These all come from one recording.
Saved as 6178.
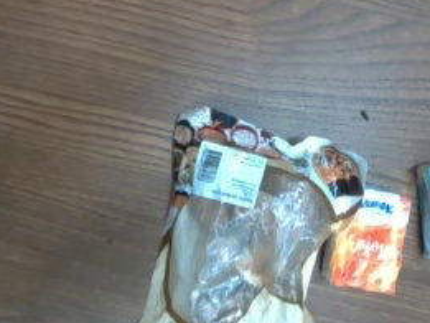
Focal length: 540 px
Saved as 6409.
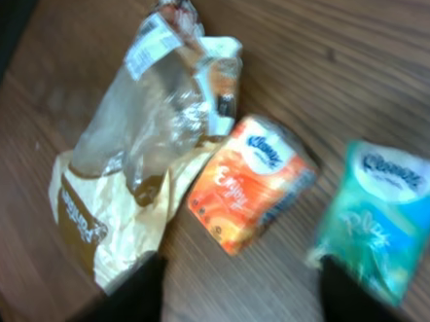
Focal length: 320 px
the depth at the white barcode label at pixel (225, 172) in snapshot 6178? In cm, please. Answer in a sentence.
The scene depth at the white barcode label at pixel (225, 172) in snapshot 6178 is 37.8 cm.
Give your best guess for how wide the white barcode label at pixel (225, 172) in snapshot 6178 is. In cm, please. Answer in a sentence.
The physical width of the white barcode label at pixel (225, 172) in snapshot 6178 comes out to 4.8 cm.
